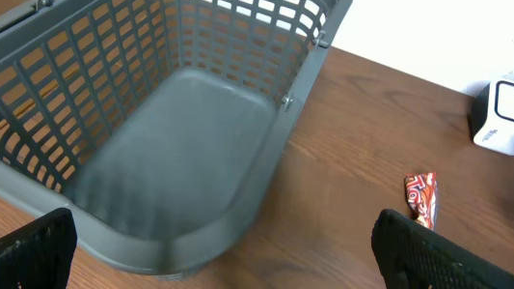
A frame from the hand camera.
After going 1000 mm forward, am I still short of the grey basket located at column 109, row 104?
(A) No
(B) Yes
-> A
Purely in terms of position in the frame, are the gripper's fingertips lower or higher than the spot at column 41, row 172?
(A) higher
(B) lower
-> B
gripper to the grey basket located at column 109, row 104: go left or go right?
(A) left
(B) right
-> A
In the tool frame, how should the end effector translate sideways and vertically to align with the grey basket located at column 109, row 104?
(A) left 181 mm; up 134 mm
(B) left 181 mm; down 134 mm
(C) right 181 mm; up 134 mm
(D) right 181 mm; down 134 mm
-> B
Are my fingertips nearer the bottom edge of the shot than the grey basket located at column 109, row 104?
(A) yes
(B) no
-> A
